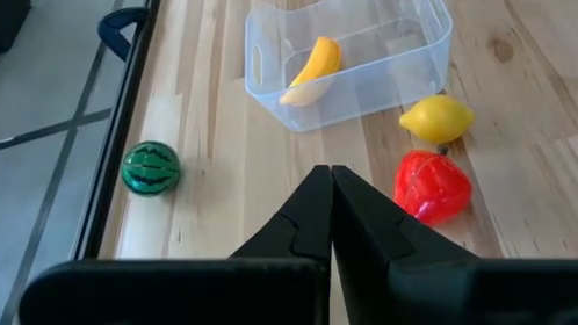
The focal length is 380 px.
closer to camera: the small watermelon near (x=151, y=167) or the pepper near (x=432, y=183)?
pepper

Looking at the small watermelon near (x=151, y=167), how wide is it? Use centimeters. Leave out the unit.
6.0

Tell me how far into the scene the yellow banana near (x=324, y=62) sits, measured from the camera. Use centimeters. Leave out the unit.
40.9

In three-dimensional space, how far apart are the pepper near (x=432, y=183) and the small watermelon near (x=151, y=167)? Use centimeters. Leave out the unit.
28.4

